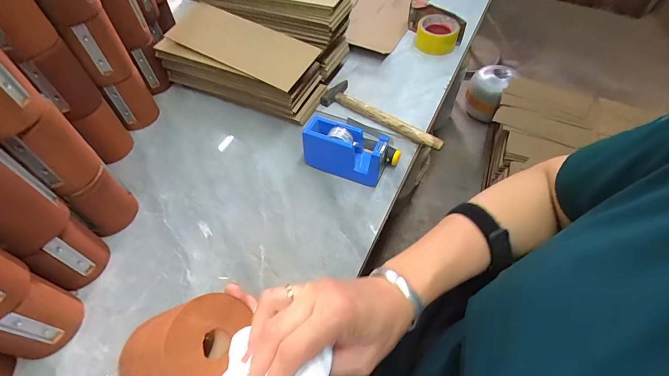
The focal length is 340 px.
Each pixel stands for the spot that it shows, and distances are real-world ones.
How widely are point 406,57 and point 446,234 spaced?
0.53m

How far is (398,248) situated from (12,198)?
41.76 inches

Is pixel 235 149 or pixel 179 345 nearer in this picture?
pixel 179 345

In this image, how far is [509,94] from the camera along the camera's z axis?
1251 millimetres

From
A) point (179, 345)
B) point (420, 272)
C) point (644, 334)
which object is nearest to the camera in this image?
point (644, 334)

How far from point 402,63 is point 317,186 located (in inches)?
14.45

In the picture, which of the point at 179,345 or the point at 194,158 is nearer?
the point at 179,345

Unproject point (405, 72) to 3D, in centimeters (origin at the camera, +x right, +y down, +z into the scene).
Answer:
(15.1, -24.6, 72.0)

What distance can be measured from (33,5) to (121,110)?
20.0 cm

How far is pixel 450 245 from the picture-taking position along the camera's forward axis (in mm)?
314

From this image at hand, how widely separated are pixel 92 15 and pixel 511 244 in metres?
0.62

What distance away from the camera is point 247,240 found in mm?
499

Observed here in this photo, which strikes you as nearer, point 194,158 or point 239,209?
point 239,209

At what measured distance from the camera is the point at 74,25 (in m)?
0.48

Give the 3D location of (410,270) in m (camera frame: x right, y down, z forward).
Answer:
(0.069, 0.075, 0.308)

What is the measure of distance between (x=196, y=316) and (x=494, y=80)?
152.2 centimetres

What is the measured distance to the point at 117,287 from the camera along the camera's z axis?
45.9 cm

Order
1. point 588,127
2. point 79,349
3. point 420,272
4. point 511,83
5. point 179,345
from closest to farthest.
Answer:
point 179,345
point 420,272
point 79,349
point 588,127
point 511,83

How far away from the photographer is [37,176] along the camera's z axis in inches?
15.48

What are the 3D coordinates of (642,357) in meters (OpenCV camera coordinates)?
(0.153, 0.084, 0.169)

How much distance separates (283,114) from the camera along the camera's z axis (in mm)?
628

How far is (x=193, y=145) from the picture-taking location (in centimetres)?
61.1

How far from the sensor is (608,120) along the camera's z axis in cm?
120.2
